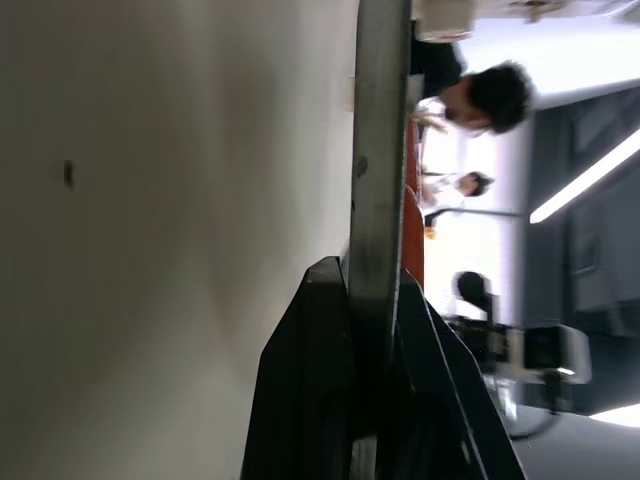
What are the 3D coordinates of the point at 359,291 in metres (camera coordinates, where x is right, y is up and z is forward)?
(0.006, -0.008, 0.064)

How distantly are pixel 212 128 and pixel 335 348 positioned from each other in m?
0.092

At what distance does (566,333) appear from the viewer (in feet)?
1.133

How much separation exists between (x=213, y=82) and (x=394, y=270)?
0.094 meters

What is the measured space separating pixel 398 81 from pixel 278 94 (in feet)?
0.397

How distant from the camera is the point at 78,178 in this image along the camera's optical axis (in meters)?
0.082

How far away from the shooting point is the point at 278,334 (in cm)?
6.6

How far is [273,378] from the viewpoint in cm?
6.0

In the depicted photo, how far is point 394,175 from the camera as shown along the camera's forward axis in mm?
60

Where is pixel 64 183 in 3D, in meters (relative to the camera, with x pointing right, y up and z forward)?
(-0.052, 0.012, 0.079)

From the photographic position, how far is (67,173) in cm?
8.0

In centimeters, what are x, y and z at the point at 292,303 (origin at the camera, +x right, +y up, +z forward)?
(-0.5, -1.1, 7.2)

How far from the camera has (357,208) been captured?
0.061m

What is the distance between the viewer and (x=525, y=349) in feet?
1.157

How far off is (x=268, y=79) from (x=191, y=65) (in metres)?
0.051

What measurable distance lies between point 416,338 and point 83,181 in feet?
0.244

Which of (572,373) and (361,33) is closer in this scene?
(361,33)

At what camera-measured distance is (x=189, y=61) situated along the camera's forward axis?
11.2 centimetres

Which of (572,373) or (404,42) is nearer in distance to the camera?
(404,42)
